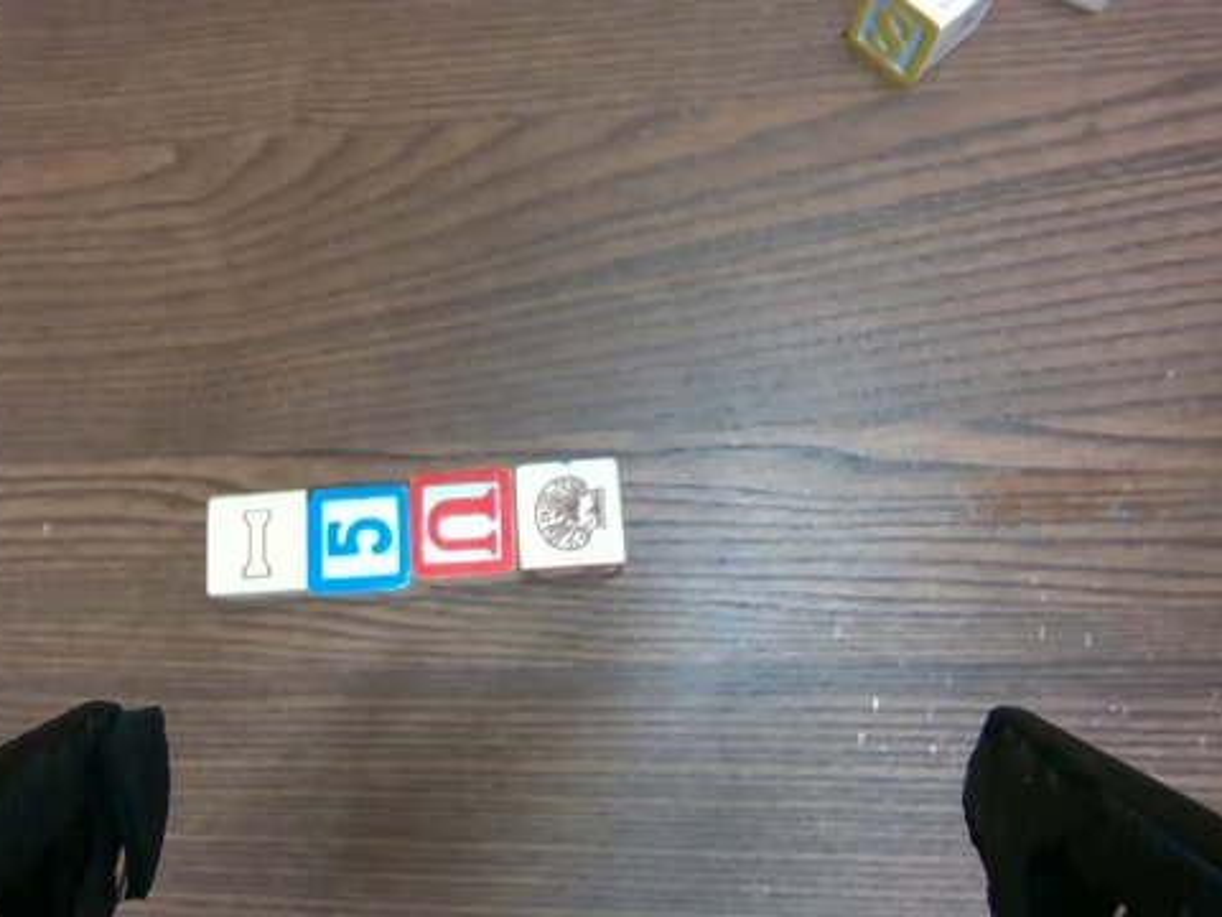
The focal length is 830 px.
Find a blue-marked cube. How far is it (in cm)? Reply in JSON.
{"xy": [360, 548], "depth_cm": 23.6}
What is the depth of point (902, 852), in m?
0.233
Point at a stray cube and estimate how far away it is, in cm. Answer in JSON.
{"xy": [568, 492], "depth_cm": 23.4}
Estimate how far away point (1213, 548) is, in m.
0.243
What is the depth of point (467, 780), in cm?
24.8
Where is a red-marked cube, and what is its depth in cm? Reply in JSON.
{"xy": [462, 497], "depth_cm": 23.6}
